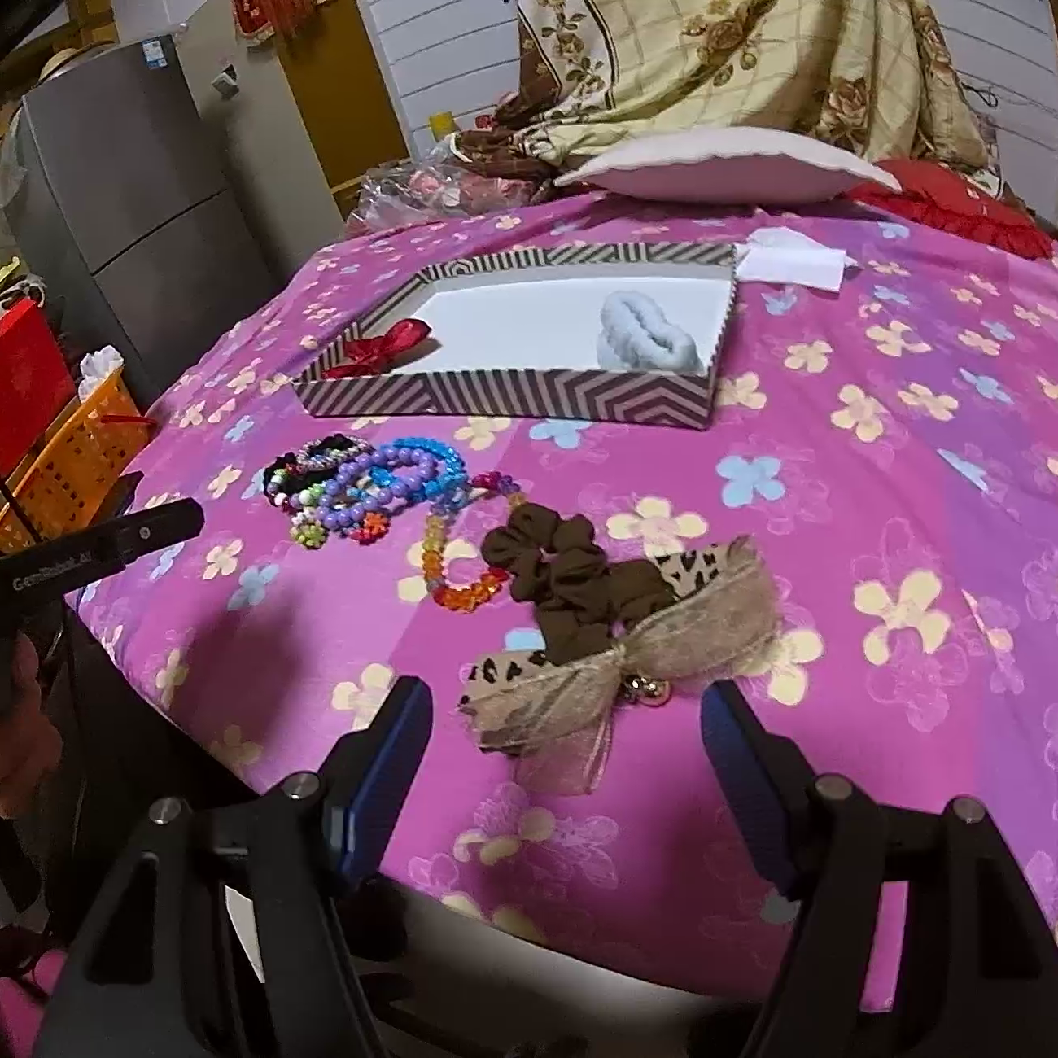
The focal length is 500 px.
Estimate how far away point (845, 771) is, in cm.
14.7
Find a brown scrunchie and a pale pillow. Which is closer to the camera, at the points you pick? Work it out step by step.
Brown scrunchie: pixel (577, 592), depth: about 18.8 cm
Pale pillow: pixel (727, 167), depth: about 44.0 cm
Depths: 18.8 < 44.0
Closer: brown scrunchie
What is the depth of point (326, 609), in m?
0.247
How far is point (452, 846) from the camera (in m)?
0.162
